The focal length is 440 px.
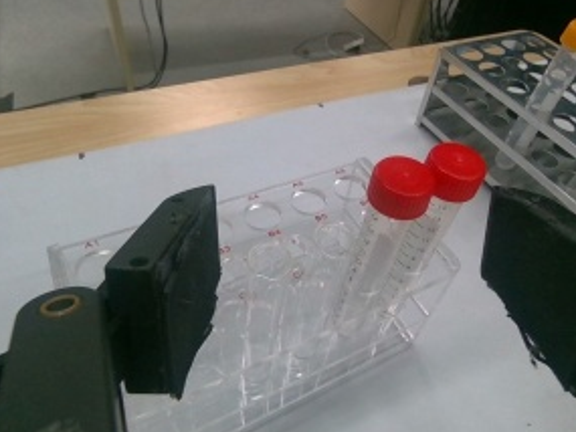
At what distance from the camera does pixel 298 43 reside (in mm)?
1962

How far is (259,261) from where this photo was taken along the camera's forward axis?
0.607 feet

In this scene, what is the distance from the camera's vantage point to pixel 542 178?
0.28 m

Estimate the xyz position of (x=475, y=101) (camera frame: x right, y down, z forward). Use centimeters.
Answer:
(14.4, -8.7, 32.7)

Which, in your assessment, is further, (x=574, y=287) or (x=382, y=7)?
(x=382, y=7)

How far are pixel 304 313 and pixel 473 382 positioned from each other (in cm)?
11.9

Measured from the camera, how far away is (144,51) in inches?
69.11

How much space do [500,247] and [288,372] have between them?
0.14m

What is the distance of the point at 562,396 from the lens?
0.23 metres

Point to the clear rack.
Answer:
(283, 301)

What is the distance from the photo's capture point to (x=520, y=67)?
0.32m

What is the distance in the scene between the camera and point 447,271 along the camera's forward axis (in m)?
0.19

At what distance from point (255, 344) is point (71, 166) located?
223mm

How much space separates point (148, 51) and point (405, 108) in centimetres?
161.2

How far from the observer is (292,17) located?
214.3 centimetres

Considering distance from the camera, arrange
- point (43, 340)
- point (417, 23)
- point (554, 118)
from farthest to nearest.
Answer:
point (417, 23) > point (554, 118) > point (43, 340)

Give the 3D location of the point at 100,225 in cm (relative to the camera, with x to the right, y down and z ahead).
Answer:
(-11.8, 0.6, 28.2)

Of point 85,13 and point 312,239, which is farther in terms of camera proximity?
point 85,13
